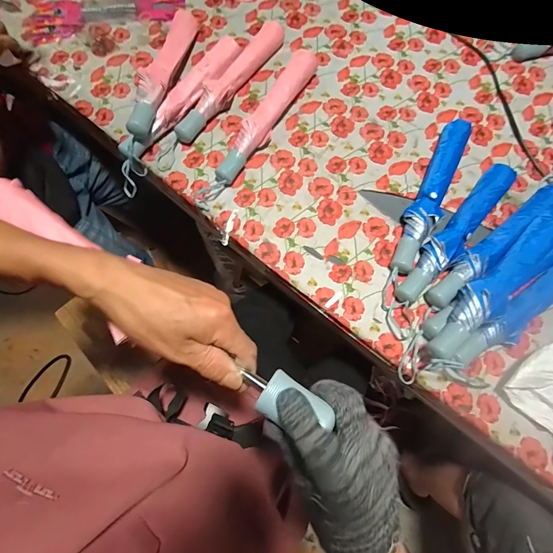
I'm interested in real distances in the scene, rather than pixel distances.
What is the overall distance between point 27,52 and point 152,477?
3.255 ft

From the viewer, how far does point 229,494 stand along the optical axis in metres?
0.341

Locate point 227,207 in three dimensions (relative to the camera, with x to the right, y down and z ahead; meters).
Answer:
(-0.096, -0.134, 0.619)

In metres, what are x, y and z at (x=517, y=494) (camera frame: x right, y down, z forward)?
(0.451, 0.407, 0.594)

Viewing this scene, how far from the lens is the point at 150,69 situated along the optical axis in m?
0.640

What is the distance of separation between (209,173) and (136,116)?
167 mm

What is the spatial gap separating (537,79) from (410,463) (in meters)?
1.119

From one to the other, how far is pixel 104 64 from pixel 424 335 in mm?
907

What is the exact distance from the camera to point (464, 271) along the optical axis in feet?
1.823

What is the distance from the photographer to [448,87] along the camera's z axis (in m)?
0.722

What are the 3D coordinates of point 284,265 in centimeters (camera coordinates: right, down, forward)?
(1.5, -2.0, 58.6)

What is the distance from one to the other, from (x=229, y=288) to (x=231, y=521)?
3.411 ft

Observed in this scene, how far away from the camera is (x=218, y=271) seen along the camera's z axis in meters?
1.358

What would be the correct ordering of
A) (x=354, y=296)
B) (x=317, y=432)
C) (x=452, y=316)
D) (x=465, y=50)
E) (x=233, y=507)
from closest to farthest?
(x=317, y=432)
(x=233, y=507)
(x=452, y=316)
(x=354, y=296)
(x=465, y=50)

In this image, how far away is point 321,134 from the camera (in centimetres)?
67.7

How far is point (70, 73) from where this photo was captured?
73.5 cm

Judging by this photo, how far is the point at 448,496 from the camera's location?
2.470 feet

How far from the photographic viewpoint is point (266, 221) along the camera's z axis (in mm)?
608

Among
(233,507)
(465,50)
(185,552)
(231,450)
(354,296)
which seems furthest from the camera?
(465,50)

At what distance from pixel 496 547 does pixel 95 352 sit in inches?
34.08

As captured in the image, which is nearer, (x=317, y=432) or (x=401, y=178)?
(x=317, y=432)

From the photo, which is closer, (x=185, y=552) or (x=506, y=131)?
(x=185, y=552)

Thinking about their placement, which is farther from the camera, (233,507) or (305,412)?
(233,507)
